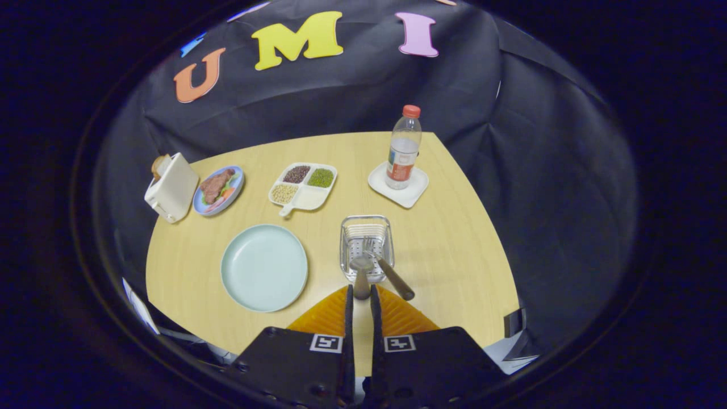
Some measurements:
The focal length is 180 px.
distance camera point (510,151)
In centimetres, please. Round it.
Estimated at 58 centimetres.
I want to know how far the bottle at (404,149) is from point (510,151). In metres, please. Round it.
Close to 0.63 metres.
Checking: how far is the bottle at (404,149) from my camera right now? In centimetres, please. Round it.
I'd estimate 32 centimetres.
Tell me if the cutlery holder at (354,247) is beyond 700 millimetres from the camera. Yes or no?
no
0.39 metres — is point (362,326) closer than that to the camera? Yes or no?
yes
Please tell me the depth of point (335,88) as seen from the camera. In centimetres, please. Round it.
Depth: 52 centimetres.
